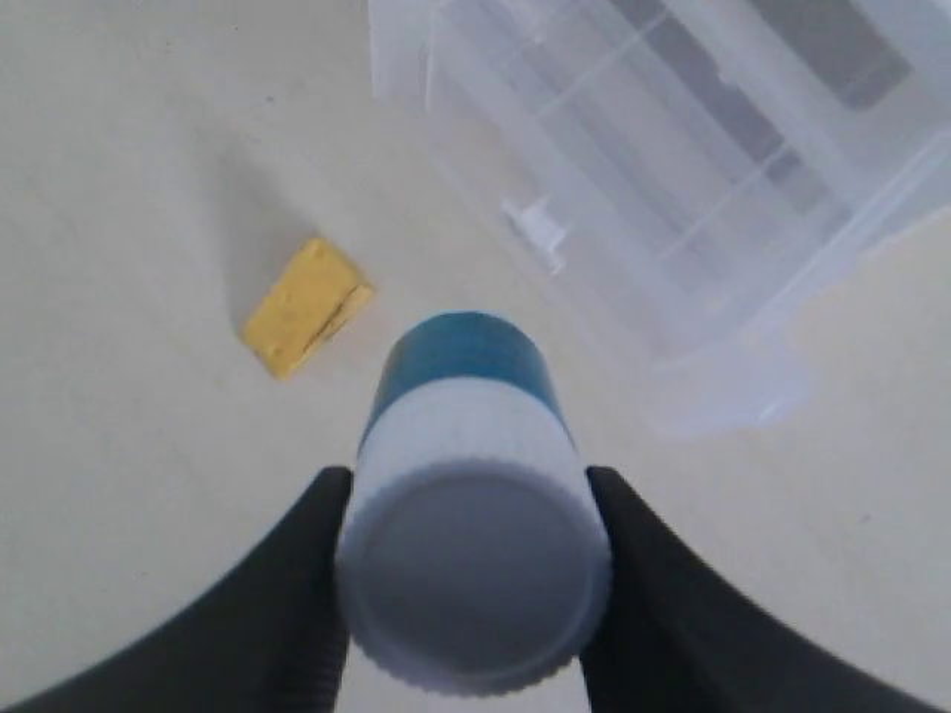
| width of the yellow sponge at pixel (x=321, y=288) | 3.7 cm |
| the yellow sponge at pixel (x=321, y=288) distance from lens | 35.7 cm |
